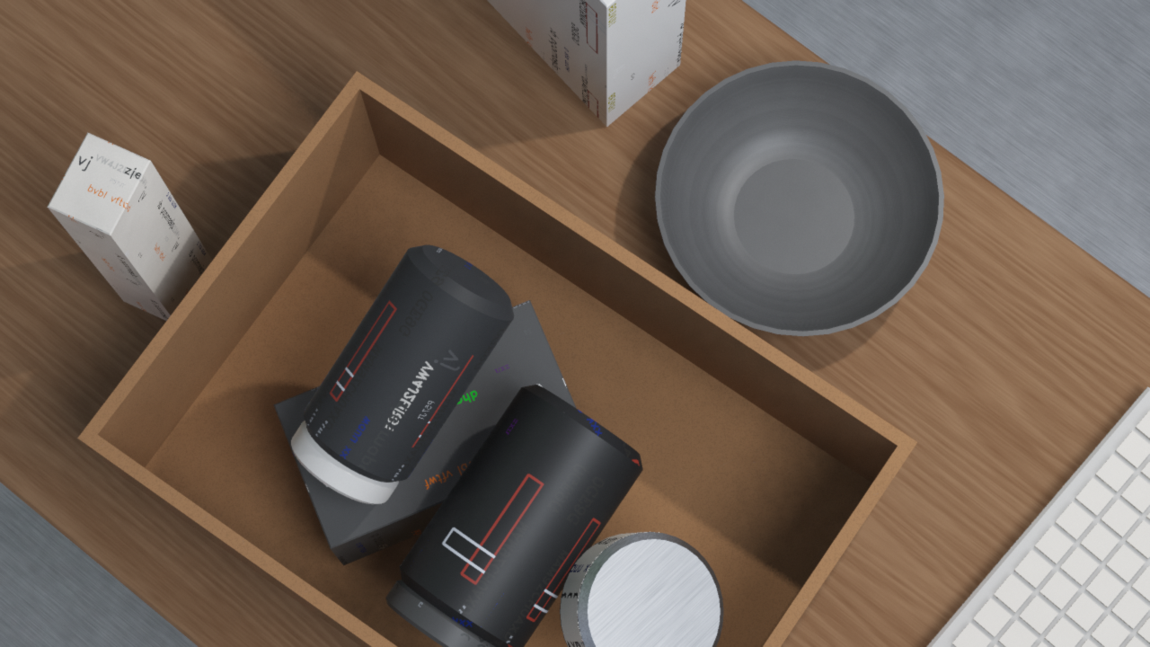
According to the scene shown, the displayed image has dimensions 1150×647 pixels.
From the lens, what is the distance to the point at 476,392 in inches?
50.84

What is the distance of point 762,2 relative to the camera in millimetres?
2345

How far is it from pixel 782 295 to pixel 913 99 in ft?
3.273

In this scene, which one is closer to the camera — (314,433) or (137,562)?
(314,433)

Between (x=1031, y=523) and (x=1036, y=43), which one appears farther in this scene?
(x=1036, y=43)

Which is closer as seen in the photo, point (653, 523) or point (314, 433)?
point (314, 433)

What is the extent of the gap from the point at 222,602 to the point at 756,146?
0.427 metres

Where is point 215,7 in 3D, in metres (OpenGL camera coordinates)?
(-0.228, 0.200, -1.428)

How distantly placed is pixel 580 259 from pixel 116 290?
283 millimetres

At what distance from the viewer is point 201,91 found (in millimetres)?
1414

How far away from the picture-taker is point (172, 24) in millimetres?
1425

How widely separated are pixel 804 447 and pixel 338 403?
299 mm

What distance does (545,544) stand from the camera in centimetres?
120.3

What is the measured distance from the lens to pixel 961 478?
134.6cm

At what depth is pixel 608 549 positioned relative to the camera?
1.201 meters

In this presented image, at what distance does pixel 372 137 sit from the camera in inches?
53.65

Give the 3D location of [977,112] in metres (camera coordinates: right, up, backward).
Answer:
(0.413, 0.216, -2.311)
